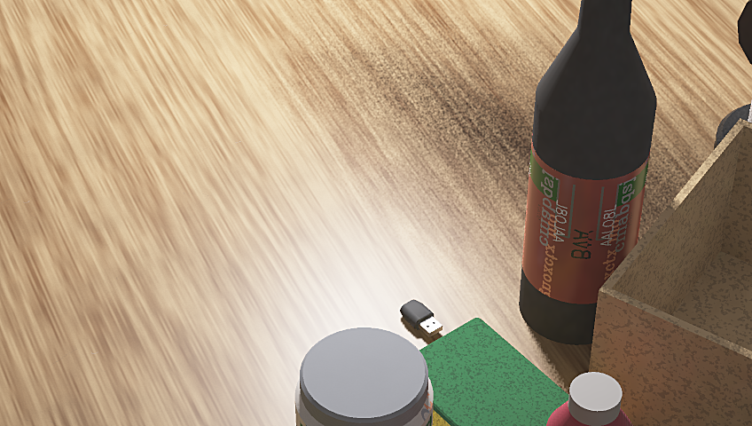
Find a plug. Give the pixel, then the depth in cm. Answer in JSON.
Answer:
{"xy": [420, 318], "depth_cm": 117.5}

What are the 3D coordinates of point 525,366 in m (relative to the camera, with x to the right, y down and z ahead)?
(0.097, 0.100, 1.108)

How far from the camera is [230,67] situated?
4.599ft

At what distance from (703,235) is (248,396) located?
1.086 ft

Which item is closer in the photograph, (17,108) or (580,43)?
(580,43)

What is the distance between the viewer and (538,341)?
1.17 m

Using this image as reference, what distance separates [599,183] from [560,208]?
35 millimetres

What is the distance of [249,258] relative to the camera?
1234 millimetres

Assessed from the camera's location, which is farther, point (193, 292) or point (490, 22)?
point (490, 22)

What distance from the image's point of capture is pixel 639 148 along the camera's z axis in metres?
1.07

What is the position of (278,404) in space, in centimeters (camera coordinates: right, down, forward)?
(-6.4, 12.7, 113.1)

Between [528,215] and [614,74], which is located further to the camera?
[528,215]

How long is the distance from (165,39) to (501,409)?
0.51 m

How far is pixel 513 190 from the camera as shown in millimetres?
1289

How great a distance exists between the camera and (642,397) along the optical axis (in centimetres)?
107.3

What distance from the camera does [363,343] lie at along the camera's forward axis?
1.00 metres

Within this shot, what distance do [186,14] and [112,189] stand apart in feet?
0.75

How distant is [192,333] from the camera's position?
1.18 m
